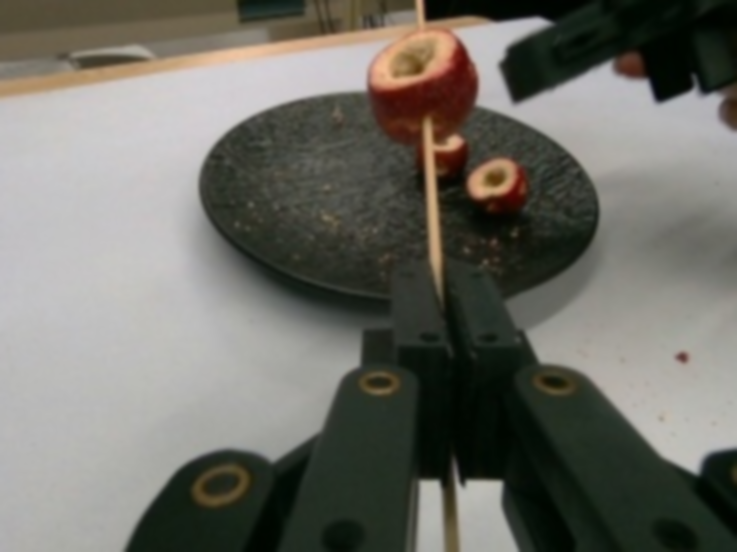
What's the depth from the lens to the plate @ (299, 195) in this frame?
0.268 metres.
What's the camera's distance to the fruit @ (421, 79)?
0.160 metres.
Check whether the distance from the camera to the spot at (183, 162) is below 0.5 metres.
Yes.
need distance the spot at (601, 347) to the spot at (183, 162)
0.255 metres.
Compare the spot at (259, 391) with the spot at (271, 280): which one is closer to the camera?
The spot at (259, 391).
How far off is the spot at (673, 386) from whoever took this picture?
0.197 metres.
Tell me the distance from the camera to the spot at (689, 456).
0.173 metres.
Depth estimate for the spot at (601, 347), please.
0.211 metres.
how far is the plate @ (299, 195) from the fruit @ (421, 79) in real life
0.123 metres.
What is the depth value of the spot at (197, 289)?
0.226 metres.
